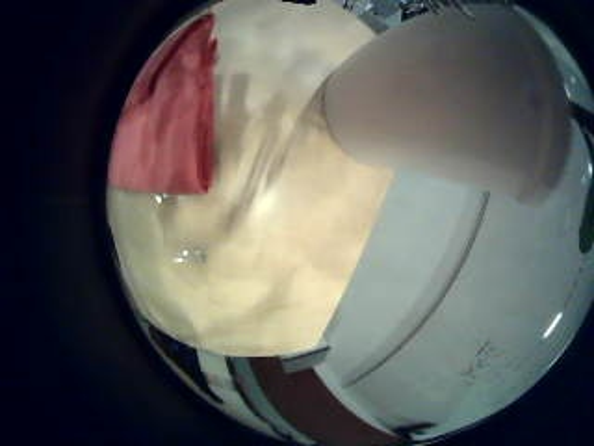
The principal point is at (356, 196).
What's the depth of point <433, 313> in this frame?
~44.5 centimetres
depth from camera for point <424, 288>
~51.5 centimetres
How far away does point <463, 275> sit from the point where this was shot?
~41.7 centimetres
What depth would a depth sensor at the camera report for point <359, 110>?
~10.6 centimetres
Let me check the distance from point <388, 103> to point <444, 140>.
~4.4 centimetres
